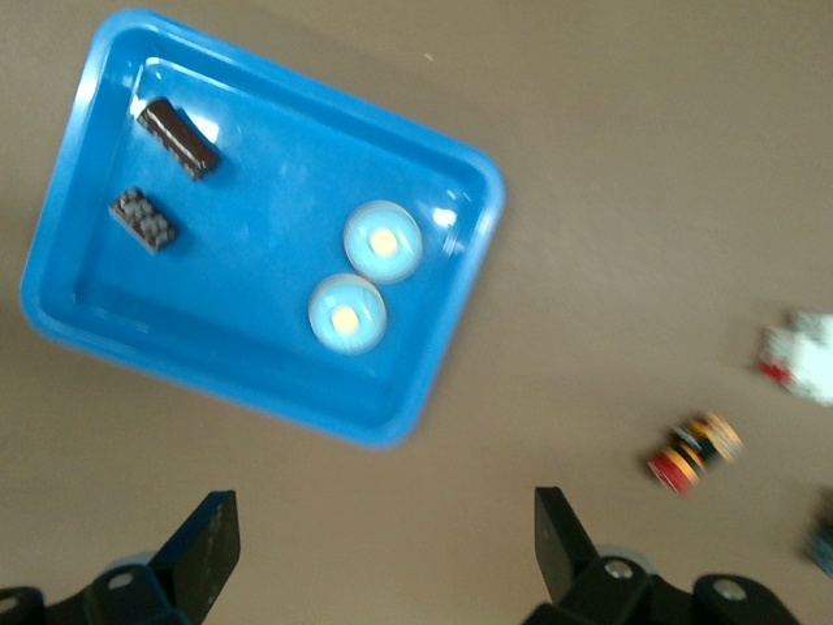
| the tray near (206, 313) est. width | 33 cm |
